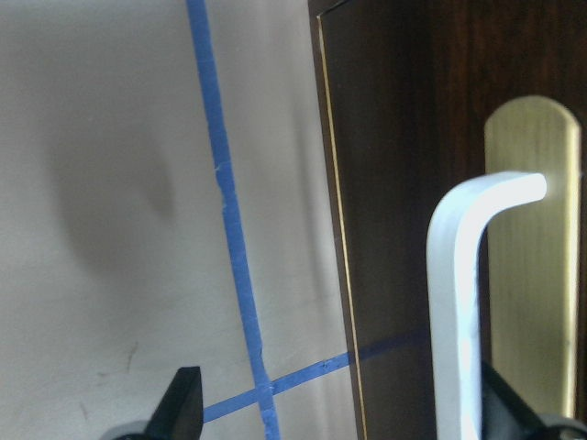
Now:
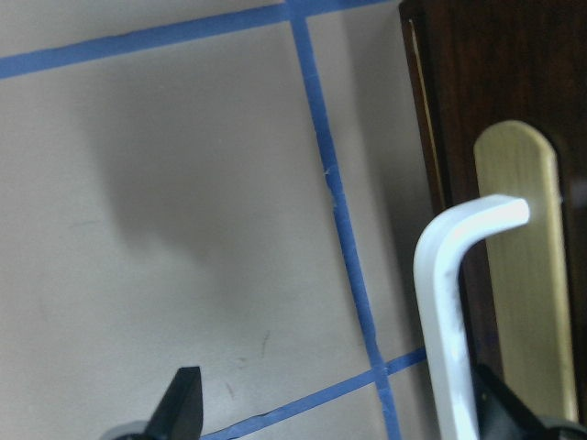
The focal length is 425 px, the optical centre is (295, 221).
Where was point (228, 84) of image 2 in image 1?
[106, 55]
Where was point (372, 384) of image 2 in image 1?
[255, 405]
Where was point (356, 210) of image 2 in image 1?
[248, 213]
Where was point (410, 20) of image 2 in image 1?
[318, 17]
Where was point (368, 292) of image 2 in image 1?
[256, 304]
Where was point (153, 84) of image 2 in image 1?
[10, 42]
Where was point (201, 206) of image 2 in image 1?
[61, 192]
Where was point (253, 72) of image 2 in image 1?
[138, 46]
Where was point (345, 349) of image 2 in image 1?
[226, 366]
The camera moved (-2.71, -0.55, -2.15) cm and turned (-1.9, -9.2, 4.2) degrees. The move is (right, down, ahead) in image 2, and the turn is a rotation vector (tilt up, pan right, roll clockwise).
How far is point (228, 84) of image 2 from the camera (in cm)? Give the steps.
In image 1: (106, 55)
Lens distortion: small
With the camera's turn undone = (106, 55) rotated by (1.9, 9.2, -4.2) degrees = (170, 60)
Shift in x = 170 − 228 = -58 px
Pixels from centre = 170 − 295 = -125 px
Depth = (focal length × move right − pixels from centre × move ahead) ÷ shift = (425 × (-2.71) − (-125) × (-2.15)) ÷ (-58) = (-1151.75 − 268.75) ÷ (-58) = -1420.5 ÷ (-58) = 24.5 cm
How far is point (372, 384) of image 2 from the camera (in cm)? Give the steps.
In image 1: (255, 405)
Lens distortion: small
With the camera's turn undone = (255, 405) rotated by (1.9, 9.2, -4.2) degrees = (336, 388)
Shift in x = 336 − 372 = -36 px
Pixels from centre = 336 − 295 = 41 px
Depth = (focal length × move right − pixels from centre × move ahead) ÷ shift = (425 × (-2.71) − 41 × (-2.15)) ÷ (-36) = (-1151.75 − (-88.15)) ÷ (-36) = -1063.6 ÷ (-36) = 29.5 cm
